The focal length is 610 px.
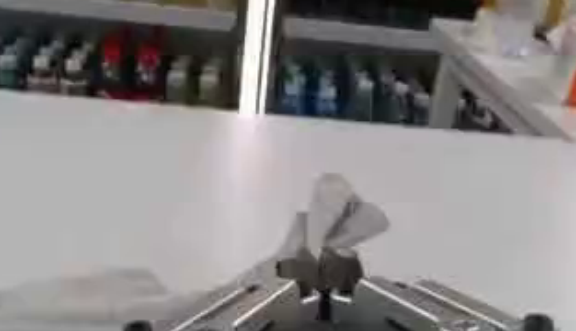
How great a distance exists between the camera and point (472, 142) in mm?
573

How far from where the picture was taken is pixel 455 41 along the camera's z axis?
0.99 m

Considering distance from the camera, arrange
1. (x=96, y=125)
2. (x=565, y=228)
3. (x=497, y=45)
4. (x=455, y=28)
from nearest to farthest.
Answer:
(x=565, y=228) < (x=96, y=125) < (x=497, y=45) < (x=455, y=28)

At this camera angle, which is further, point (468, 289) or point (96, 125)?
point (96, 125)

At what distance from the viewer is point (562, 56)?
0.74 m

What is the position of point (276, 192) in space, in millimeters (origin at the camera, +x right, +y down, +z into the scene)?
(-8, 19, 441)

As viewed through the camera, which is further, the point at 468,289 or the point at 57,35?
the point at 57,35

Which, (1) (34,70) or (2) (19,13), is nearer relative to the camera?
(1) (34,70)

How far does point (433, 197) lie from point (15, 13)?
1.31 metres

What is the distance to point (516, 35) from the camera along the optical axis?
0.92m

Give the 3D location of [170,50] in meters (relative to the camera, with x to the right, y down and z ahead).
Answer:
(-0.282, -0.277, 1.461)

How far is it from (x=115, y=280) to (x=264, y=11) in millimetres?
935

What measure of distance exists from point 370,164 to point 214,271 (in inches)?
7.86

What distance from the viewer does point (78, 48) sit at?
1.41m

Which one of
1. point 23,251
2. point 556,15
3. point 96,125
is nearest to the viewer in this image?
point 23,251

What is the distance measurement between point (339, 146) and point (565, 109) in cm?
34.6

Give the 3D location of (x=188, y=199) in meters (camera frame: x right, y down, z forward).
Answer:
(-0.067, 0.023, 0.418)

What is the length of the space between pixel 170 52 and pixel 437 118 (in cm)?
65.7

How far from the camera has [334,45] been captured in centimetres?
150.1

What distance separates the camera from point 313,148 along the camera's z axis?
0.52m

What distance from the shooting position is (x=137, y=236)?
372 mm

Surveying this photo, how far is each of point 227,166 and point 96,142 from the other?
10.5cm

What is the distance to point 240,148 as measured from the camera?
1.647ft
